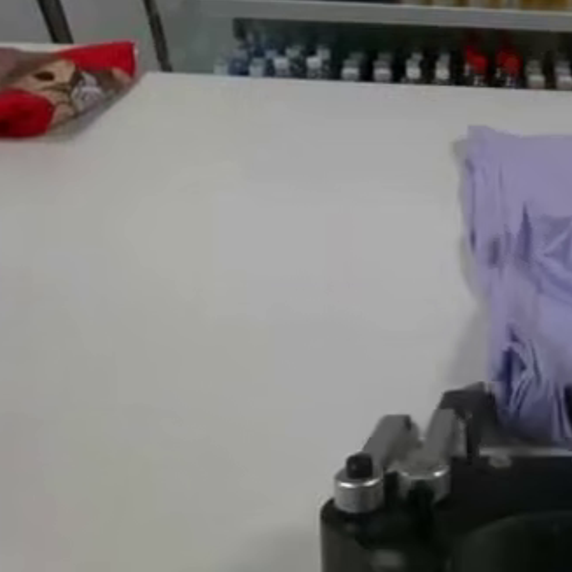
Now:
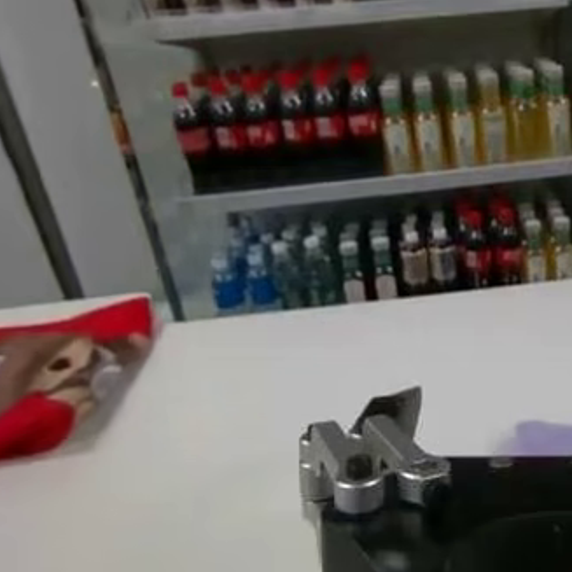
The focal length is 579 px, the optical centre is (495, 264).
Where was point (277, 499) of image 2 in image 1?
[223, 197]
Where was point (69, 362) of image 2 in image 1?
[52, 76]
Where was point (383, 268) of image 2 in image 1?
hidden
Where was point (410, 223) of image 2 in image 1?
[415, 60]
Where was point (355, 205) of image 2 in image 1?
[362, 33]
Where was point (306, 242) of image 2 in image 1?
[309, 62]
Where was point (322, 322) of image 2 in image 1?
[294, 90]
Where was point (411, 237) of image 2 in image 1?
[414, 73]
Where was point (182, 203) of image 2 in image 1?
[187, 1]
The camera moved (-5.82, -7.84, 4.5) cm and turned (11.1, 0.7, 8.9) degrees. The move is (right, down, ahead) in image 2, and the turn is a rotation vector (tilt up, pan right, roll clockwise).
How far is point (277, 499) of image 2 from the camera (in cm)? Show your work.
Match in image 1: (223, 197)
Lens distortion: small
Without the rotation = (223, 197) rotated by (-11.1, -0.7, -8.9) degrees = (215, 353)
Shift in y = 353 - 499 = -146 px
Pixels from centre = 353 - 264 = 89 px
Depth = (focal length * move down - pixels from centre * move ahead) / shift = (579 * (-7.84) - 89 * 4.5) / (-146) = (-4539.36 - 400.5) / (-146) = -4939.86 / (-146) = 33.8 cm
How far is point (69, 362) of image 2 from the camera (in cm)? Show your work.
Match in image 1: (52, 76)
Lens distortion: too large to triangulate
Depth by eye ≈ 43.4 cm
